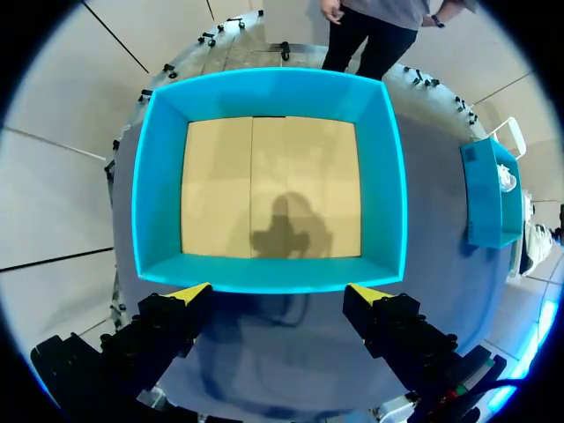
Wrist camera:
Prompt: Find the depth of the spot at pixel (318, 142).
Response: About 34 centimetres

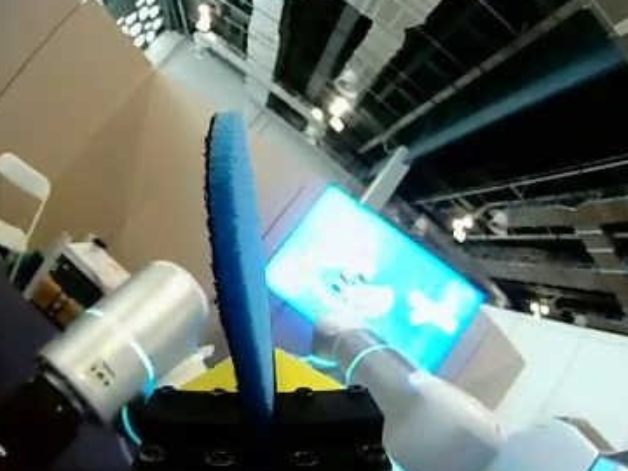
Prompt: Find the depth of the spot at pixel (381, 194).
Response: About 746 centimetres

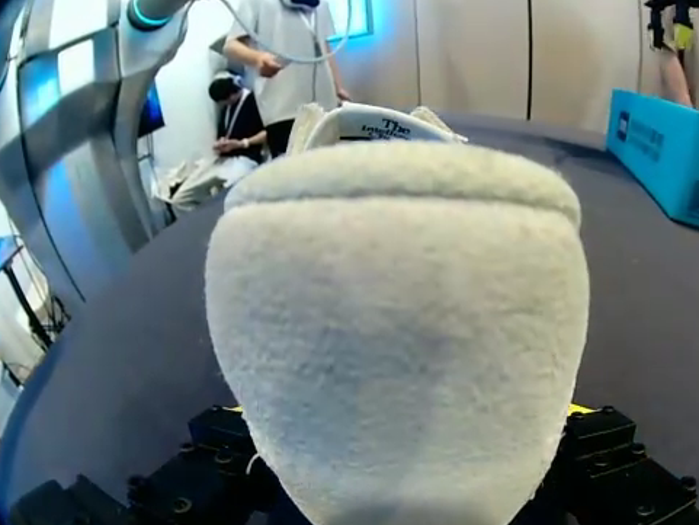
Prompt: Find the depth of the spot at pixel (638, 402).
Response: About 9 centimetres

